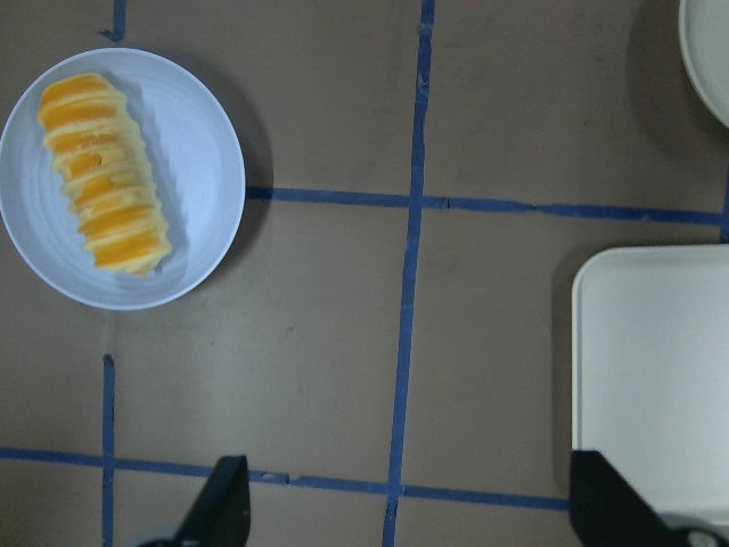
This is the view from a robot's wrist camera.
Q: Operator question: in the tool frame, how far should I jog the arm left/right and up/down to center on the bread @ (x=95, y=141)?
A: Left: 8.2 inches and up: 5.0 inches.
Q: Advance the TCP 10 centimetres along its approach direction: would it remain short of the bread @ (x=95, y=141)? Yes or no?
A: Yes.
